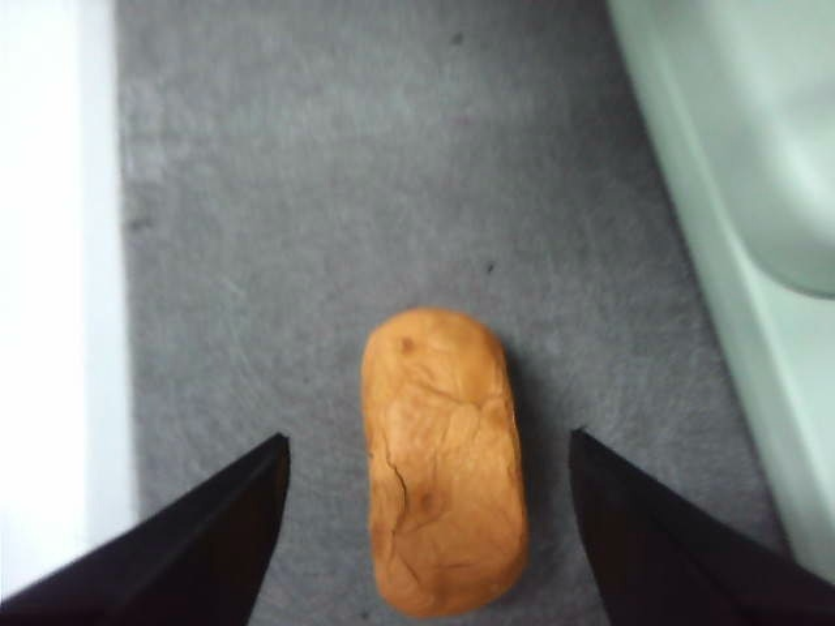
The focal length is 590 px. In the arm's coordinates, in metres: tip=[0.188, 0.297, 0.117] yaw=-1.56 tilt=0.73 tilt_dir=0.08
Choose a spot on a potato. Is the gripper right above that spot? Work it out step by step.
Potato: at (448, 518)
Where the gripper would land: (438, 471)
Gap right in the image ≈ 0.003 m
Gap up in the image ≈ -0.012 m
Image right, in the arm's axes = (cos(yaw), sin(yaw)) = (cos(-1.56), sin(-1.56)) = (0.011, -1.000)
Image up, in the arm's axes = (-sin(yaw), cos(yaw)) = (1.000, 0.011)
Move = gap right · image right + gap up · image up = 0.003 · (0.011, -1.000) + (-0.012) · (1.000, 0.011) = (-0.012, -0.003) m
Target = tip + move = (0.188, 0.297) + (-0.012, -0.003) = (0.176, 0.294) m
Distance to move = √((-0.012)² + (-0.003)²) = 0.012 m
Lined up (within 0.02 m)? 0.012 < 0.02, so yes
